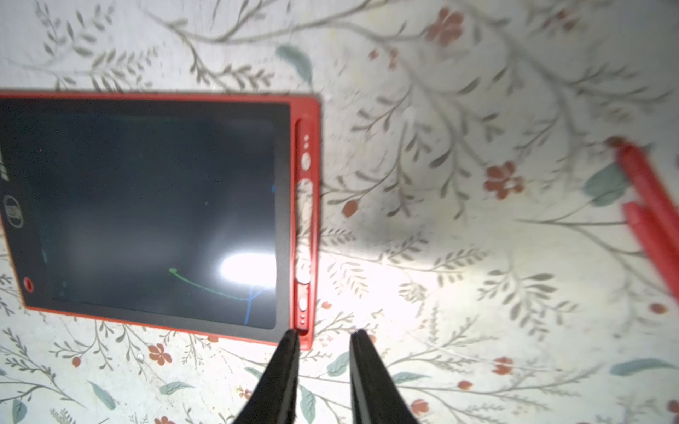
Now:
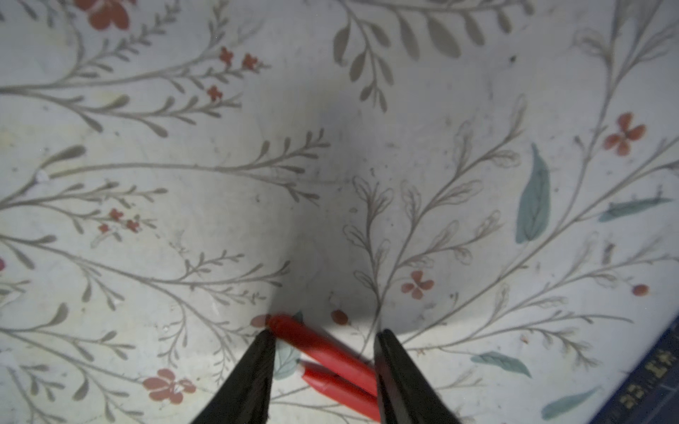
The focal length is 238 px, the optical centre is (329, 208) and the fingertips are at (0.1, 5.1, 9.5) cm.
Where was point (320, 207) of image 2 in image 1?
out of view
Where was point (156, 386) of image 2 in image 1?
[497, 175]
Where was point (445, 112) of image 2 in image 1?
out of view
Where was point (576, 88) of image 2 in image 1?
out of view
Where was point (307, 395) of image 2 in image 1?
[611, 231]
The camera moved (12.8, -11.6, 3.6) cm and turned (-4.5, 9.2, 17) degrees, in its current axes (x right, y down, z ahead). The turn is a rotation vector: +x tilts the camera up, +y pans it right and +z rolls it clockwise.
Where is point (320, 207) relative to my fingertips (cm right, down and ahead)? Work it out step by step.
Match in image 1: out of view, so can't triangulate
Depth by eye: about 8.2 cm
Right of the camera = (x - centre x) * depth / focal length = (320 - 329) * 8.2 / 238 = -0.3 cm
Down from the camera = (y - centre y) * depth / focal length = (207 - 208) * 8.2 / 238 = 0.0 cm
From the fingertips = (right, down, depth) - fingertips = (-0.3, 0.0, 8.2) - (0.1, 5.1, 9.5) = (-0.4, -5.1, -1.3) cm
Would the fingertips close on that exact spot? no
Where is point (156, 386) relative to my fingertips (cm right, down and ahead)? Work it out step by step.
Match in image 1: (497, 175)
Lens distortion: small
Without the rotation = (497, 175) rotated by (4.5, -9.2, -17) degrees = (431, 120)
Disparity in x = 431 - 156 = 275 px
Pixels from centre = 431 - 329 = 102 px
Depth = (focal length * move right - pixels from centre * move ahead) / disparity = (238 * 12.8 - 102 * 3.6) / 275 = (3046.4 - 367.2) / 275 = 2679.2 / 275 = 9.7 cm
Right of the camera: about -7.1 cm
Down from the camera: about 6.8 cm
From the fingertips = (right, down, depth) - fingertips = (-7.1, 6.8, 9.7) - (0.1, 5.1, 9.5) = (-7.2, 1.7, 0.2) cm
Would the fingertips close on that exact spot? no
